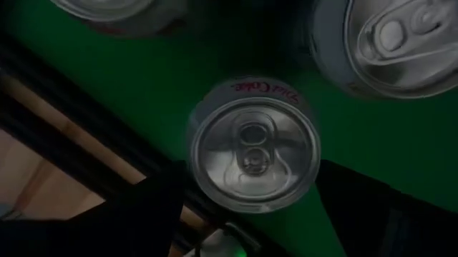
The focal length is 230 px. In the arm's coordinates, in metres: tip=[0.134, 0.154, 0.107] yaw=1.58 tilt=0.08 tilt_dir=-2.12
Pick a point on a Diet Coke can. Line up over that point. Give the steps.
Diet Coke can: pixel (254, 146)
Going straight down, the gripper lands at: (252, 171)
Error right in the picture ~ 0.000 m
Error up in the picture ~ 0.015 m
Picture right, in the arm's axes = (cos(yaw), sin(yaw)) = (cos(1.58), sin(1.58)) = (-0.009, 1.000)
Picture up, in the arm's axes = (-sin(yaw), cos(yaw)) = (-1.000, -0.009)
Move = error right * picture right + error up * picture up = 0.000 * (-0.009, 1.000) + 0.015 * (-1.000, -0.009) = (-0.015, 0.000) m
Goal = tip + move = (0.134, 0.154) + (-0.015, 0.000) = (0.119, 0.154) m
Length of the move = sqrt((-0.015)**2 + 0.000**2) = 0.015 m
Lined up before moving (within 0.02 m)? 0.015 < 0.02, so yes
